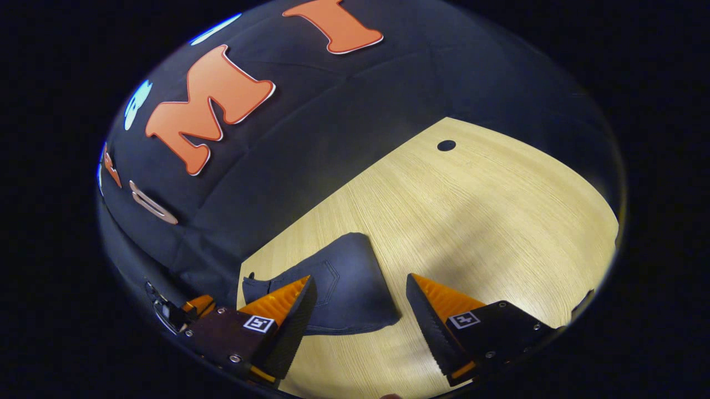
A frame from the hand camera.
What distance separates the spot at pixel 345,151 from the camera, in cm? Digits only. 45.3
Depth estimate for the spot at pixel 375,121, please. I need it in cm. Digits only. 41.2
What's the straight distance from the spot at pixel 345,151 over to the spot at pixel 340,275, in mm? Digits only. 343
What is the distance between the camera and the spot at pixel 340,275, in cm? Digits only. 28.3
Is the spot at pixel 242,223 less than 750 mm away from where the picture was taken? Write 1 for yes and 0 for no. 1
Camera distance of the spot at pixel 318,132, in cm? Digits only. 38.9
